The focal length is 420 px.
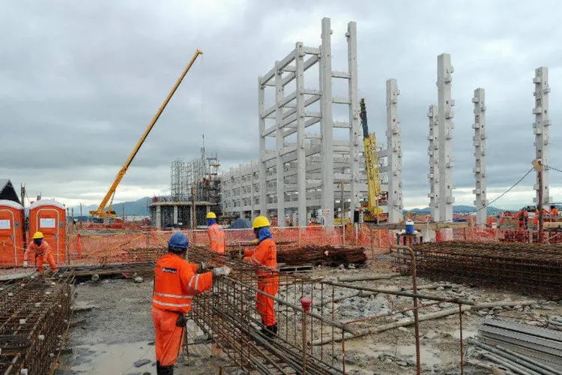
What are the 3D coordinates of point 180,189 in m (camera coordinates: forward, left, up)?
(77.19, 18.56, -0.35)

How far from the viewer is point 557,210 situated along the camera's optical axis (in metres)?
26.8

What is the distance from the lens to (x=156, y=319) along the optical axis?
5.07 meters

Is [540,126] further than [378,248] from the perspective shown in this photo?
Yes

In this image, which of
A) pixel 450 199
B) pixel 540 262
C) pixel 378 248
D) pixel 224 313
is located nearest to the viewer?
pixel 224 313

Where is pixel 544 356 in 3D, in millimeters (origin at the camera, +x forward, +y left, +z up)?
(5402, -3396, -2178)

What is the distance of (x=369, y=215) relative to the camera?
39625 mm

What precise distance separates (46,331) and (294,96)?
27909 millimetres

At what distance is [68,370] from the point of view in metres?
6.53

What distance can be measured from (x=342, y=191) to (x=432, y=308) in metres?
19.2

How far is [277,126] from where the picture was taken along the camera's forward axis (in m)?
35.4

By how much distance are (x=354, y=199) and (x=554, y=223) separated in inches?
491

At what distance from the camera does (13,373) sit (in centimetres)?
407

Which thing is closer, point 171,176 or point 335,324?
point 335,324

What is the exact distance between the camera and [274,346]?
557 cm

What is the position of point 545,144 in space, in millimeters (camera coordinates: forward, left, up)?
(28281, -17877, 2908)

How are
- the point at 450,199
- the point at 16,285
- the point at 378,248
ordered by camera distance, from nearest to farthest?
1. the point at 16,285
2. the point at 378,248
3. the point at 450,199

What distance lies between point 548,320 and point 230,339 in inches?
245

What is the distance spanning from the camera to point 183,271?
5.02m

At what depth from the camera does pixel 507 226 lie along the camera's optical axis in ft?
91.8

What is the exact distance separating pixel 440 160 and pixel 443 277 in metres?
15.1

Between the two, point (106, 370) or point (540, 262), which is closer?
point (106, 370)

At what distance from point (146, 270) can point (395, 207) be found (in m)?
20.2
